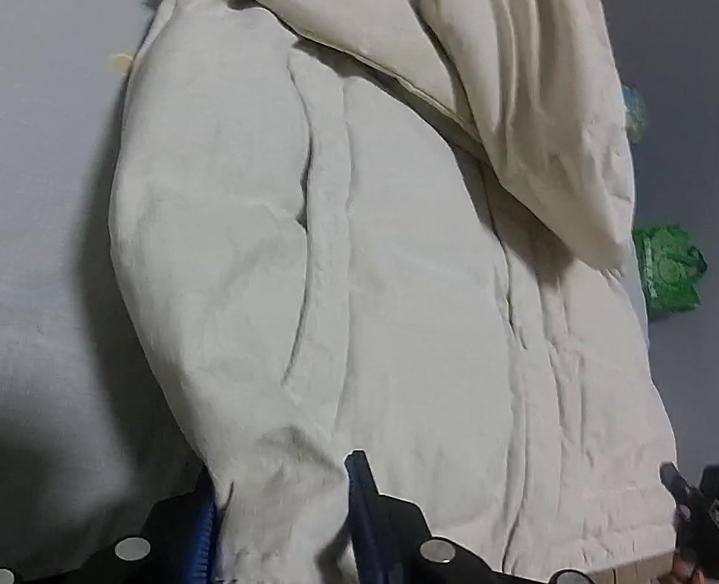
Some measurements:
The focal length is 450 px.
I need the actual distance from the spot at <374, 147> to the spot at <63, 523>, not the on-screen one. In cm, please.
20cm
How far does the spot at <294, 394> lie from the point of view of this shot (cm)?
13cm
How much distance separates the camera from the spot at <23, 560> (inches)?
4in
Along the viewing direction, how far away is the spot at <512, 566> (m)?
0.21m
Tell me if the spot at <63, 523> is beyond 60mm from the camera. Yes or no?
yes
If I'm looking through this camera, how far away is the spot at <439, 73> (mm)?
240mm
